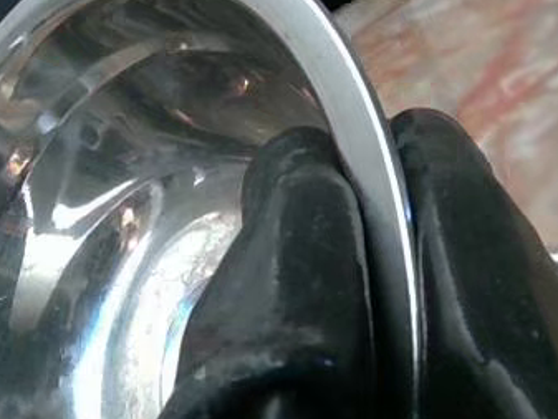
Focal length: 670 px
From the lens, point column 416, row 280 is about 0.063 metres away.
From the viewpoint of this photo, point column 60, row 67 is 0.144 metres away.
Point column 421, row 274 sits 0.063 metres from the camera.
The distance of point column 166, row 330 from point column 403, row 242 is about 0.097 metres.
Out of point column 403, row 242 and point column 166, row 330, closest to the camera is point column 403, row 242.
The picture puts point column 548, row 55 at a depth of 0.410 metres.
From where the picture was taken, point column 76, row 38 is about 0.137 metres away.
